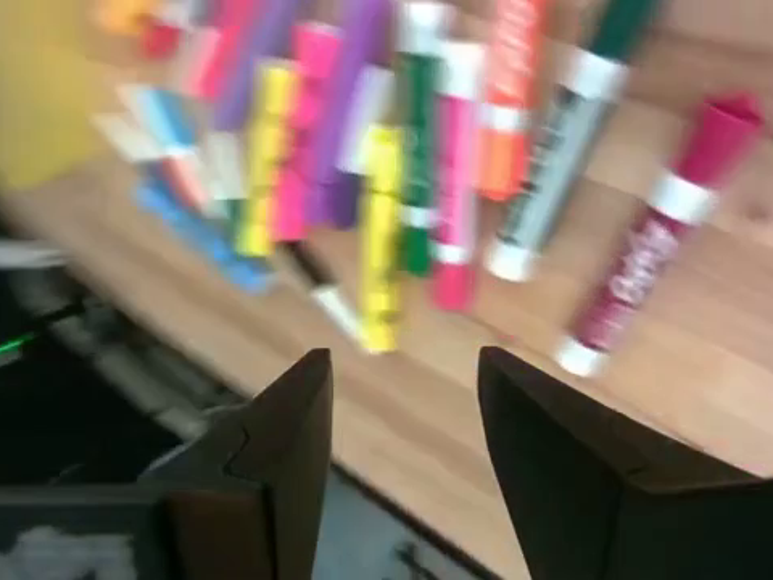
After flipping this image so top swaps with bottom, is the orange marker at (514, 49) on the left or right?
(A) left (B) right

(B) right

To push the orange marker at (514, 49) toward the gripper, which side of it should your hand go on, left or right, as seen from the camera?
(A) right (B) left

(A) right

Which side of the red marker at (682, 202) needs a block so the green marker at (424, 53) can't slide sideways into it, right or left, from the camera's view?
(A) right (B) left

(B) left

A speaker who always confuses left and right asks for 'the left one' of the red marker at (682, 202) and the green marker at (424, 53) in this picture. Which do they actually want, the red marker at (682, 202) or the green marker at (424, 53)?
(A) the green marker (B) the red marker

(B) the red marker

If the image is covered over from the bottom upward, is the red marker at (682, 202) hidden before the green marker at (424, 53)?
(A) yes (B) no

(A) yes

